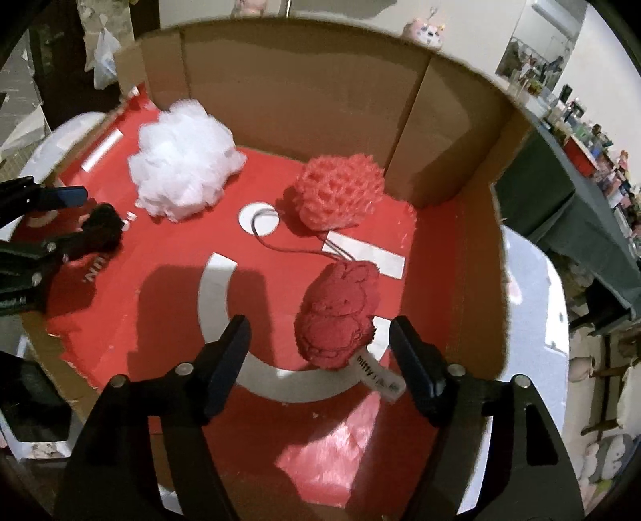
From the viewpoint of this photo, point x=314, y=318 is 13.7 centimeters away.
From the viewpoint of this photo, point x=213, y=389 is 6.9 centimeters away.
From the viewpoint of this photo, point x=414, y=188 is 20.3 centimeters away.
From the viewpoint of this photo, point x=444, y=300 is 15.2 centimeters away.
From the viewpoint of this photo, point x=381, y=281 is 18.0 centimeters away.
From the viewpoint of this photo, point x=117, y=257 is 15.5 centimeters away.
